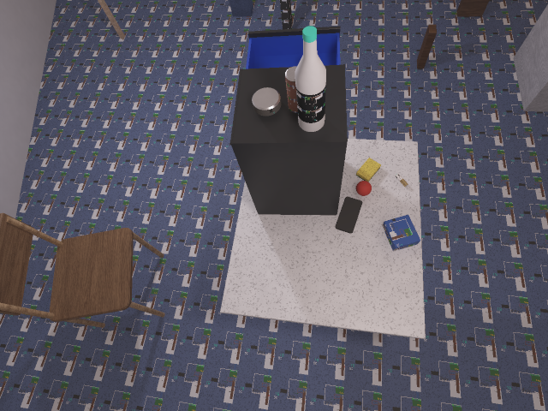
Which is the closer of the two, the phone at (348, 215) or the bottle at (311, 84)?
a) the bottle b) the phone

a

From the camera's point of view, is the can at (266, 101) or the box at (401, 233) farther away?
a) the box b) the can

a

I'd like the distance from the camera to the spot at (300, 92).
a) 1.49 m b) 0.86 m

b

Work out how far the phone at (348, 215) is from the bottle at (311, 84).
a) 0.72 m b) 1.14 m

a

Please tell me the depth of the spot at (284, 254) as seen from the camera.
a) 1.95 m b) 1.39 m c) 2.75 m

b

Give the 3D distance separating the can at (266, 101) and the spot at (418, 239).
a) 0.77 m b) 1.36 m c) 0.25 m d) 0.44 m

a

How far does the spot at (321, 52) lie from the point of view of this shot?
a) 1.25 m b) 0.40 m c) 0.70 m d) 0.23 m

a

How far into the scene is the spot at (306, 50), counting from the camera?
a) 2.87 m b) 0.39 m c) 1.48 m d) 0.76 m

d

